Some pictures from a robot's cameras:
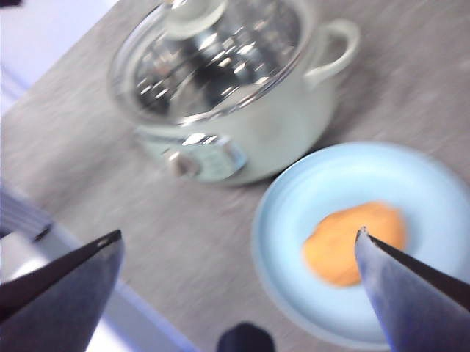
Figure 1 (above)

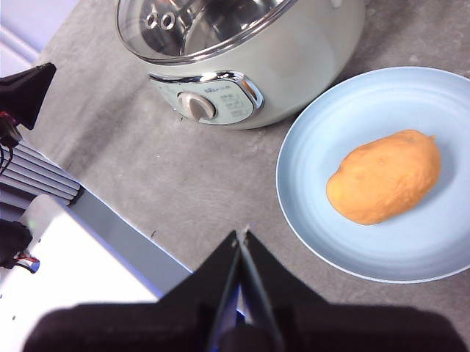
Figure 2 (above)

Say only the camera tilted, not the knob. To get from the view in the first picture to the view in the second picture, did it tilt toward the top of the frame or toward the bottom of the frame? Toward the bottom of the frame
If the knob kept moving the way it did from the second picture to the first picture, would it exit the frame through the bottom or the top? The bottom
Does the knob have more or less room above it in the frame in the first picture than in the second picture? More
